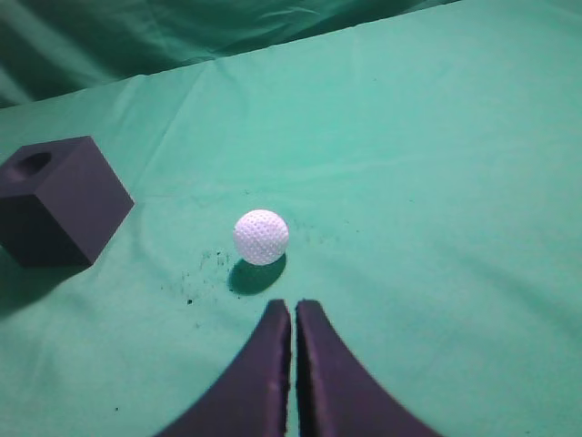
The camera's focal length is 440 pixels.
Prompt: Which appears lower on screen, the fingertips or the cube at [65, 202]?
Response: In the image, the fingertips appear lower than the cube at [65, 202].

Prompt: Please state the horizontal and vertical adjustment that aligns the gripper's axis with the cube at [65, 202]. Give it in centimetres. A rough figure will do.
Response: The in-plane displacement from the gripper axis to the cube at [65, 202] amounts to 17 centimetres to the left and 8 centimetres down.

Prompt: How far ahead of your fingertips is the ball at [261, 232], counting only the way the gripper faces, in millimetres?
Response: Measured along the approach axis, the fingertips are short of the ball at [261, 232] by 164 millimetres.

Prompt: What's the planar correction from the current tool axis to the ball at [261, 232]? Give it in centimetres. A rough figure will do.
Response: The sideways and vertical offset from the gripper's axis to the ball at [261, 232] is 2 centimetres to the left and 7 centimetres down.

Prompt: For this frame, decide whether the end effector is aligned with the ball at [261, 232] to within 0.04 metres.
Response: no

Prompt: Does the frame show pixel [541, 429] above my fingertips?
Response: No.

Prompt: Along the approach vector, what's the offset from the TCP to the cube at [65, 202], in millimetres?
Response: The remaining forward travel before the fingers are even with the cube at [65, 202] is 232 millimetres.

